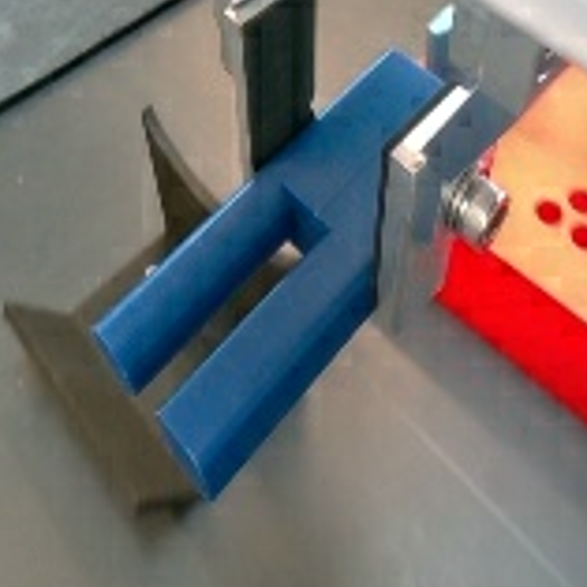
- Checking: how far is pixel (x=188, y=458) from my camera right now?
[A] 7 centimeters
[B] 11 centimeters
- [B] 11 centimeters
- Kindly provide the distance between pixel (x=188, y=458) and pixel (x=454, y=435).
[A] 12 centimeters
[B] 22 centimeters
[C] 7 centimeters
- [B] 22 centimeters
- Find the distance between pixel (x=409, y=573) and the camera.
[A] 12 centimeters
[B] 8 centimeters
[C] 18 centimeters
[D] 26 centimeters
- [D] 26 centimeters
